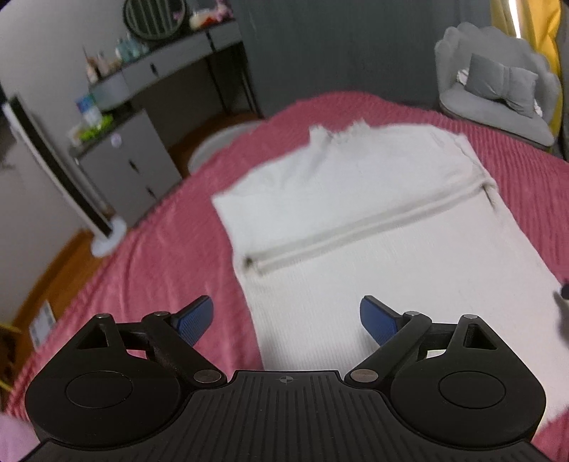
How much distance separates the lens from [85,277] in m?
1.135

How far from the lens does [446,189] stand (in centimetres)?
32.0

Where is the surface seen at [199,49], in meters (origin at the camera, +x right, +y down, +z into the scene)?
(-0.430, -0.964, 1.086)

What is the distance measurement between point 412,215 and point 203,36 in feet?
4.569

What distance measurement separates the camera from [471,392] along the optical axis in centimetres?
4.4

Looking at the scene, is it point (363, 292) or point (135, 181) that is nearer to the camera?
point (363, 292)

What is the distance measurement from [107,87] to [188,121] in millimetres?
779

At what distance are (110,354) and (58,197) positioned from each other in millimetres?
1653

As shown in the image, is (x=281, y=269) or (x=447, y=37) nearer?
(x=281, y=269)

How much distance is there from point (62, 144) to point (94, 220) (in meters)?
0.473

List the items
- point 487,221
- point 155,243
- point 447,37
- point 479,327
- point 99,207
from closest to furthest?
point 479,327, point 487,221, point 155,243, point 447,37, point 99,207

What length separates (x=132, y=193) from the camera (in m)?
1.147

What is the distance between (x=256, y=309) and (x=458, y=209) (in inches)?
11.64

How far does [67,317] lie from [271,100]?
156.4cm

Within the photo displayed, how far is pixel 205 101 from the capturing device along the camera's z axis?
5.454 feet

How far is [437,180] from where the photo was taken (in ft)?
1.101

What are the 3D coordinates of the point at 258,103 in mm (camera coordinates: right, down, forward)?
(-154, -868, 1597)

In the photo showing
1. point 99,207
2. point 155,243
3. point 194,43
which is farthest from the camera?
point 99,207

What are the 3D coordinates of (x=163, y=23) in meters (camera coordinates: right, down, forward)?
(-0.715, -1.269, 1.091)

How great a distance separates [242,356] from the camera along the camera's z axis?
24.9cm

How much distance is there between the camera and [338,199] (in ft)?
1.174

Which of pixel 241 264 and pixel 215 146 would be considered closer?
pixel 241 264

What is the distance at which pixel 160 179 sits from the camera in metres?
1.243
